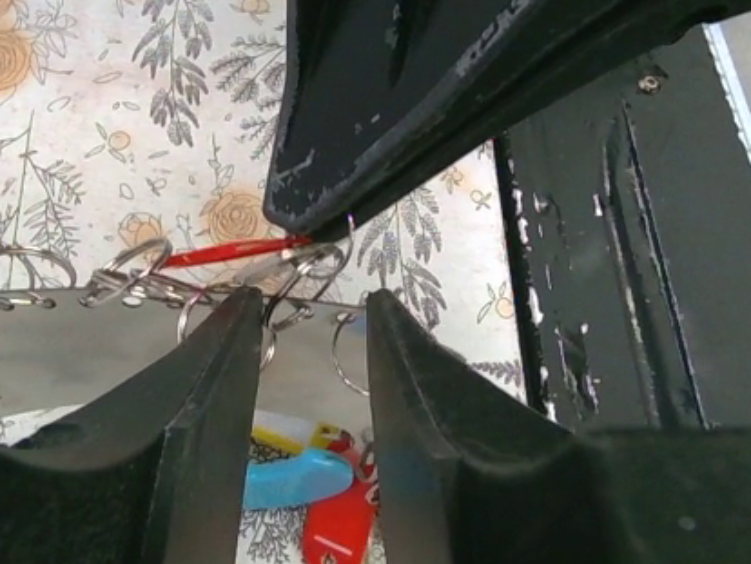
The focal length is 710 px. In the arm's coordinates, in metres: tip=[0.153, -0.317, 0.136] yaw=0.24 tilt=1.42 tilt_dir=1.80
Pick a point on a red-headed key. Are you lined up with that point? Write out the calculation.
Red-headed key: at (336, 534)
Going straight down, the gripper lands at: (309, 300)
Offset right in the picture ≈ 0.019 m
Offset up in the picture ≈ -0.033 m
Picture right, in the arm's axes = (cos(yaw), sin(yaw)) = (cos(0.24), sin(0.24)) = (0.971, 0.238)
Picture up, in the arm's axes = (-sin(yaw), cos(yaw)) = (-0.238, 0.971)
Move = offset right * picture right + offset up * picture up = 0.019 * (0.971, 0.238) + (-0.033) * (-0.238, 0.971) = (0.026, -0.028) m
Goal = tip + move = (0.153, -0.317) + (0.026, -0.028) = (0.179, -0.345) m
Distance to move = sqrt(0.026^2 + (-0.028)^2) = 0.038 m
Lined up (within 0.02 m)? 0.038 >= 0.02, so no
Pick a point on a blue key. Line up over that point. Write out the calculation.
Blue key: at (312, 476)
Going straight down, the gripper lands at: (309, 300)
Offset right in the picture ≈ 0.009 m
Offset up in the picture ≈ -0.019 m
Picture right, in the arm's axes = (cos(yaw), sin(yaw)) = (cos(0.24), sin(0.24)) = (0.971, 0.238)
Picture up, in the arm's axes = (-sin(yaw), cos(yaw)) = (-0.238, 0.971)
Move = offset right * picture right + offset up * picture up = 0.009 * (0.971, 0.238) + (-0.019) * (-0.238, 0.971) = (0.013, -0.016) m
Goal = tip + move = (0.153, -0.317) + (0.013, -0.016) = (0.166, -0.333) m
Distance to move = sqrt(0.013^2 + (-0.016)^2) = 0.021 m
Already lined up (within 0.02 m)? 0.021 >= 0.02, so no
